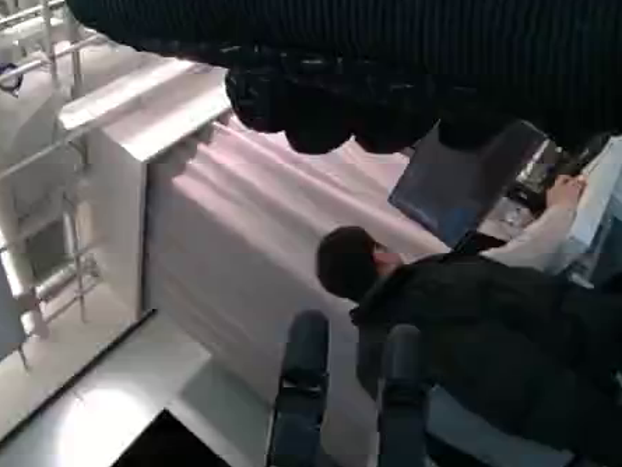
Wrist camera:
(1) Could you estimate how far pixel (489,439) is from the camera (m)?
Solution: 0.948 m
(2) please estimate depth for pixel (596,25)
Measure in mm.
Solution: 59 mm
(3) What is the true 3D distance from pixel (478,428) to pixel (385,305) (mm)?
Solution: 288 mm
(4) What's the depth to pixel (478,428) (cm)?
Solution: 94.5 cm
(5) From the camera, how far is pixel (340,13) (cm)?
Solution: 7.1 cm
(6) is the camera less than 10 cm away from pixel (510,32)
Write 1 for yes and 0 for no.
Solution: 1
